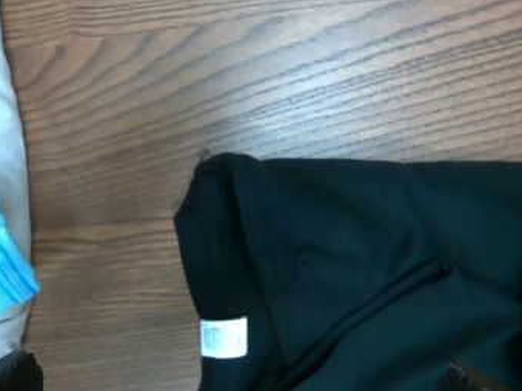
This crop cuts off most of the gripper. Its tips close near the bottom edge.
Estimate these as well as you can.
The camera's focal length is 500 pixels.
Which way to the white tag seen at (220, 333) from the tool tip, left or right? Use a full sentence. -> In this image, the white tag seen at (220, 333) sits on the gripper's left.
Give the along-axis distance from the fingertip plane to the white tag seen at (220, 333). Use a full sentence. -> Counting only the direction the gripper points, the white tag seen at (220, 333) is ahead of the jaw tips by 16.9 centimetres.
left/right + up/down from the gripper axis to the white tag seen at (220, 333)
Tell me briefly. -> It's 1.2 centimetres left and 13.4 centimetres down.
